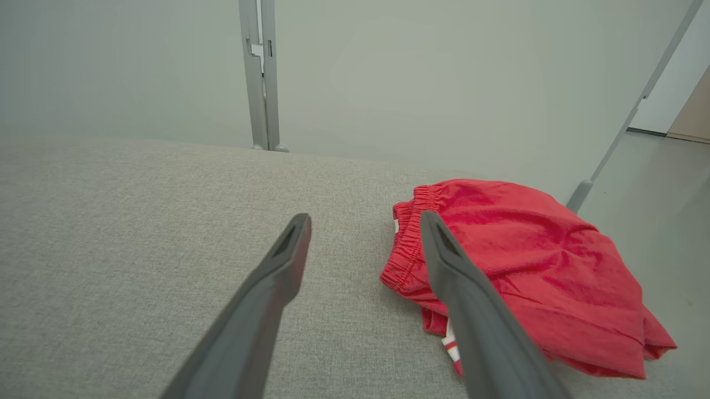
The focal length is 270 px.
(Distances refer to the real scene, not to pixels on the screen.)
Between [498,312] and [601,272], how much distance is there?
18.9cm

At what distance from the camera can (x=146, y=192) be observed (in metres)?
0.303

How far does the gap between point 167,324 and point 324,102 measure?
2.050ft

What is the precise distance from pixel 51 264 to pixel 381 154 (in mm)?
680

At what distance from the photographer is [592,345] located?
162 mm

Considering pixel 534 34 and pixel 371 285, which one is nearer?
pixel 371 285

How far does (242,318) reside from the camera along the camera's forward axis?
66 mm

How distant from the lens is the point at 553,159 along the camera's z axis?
2.527ft

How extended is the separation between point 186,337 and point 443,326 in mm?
179

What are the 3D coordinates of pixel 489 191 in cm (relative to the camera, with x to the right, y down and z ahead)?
(12.7, -0.7, 25.4)

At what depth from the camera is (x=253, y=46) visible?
634 millimetres

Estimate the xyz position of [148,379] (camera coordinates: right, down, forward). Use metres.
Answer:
(-0.124, 0.110, 0.160)

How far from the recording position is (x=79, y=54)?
0.634 metres

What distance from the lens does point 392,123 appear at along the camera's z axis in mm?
733

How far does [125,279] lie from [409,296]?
0.220 meters

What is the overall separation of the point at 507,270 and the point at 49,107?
1107 millimetres

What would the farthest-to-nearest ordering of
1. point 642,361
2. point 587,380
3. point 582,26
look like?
point 582,26 > point 587,380 > point 642,361

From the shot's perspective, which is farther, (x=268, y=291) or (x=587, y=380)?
(x=587, y=380)

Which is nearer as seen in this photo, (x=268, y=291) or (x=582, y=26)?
(x=268, y=291)

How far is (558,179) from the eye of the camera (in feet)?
2.642

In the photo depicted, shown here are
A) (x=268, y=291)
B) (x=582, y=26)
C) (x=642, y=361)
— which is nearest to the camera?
(x=268, y=291)

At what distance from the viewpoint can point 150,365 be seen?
16.6 cm

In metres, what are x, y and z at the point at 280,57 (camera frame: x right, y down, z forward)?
(-0.174, -0.341, 0.655)
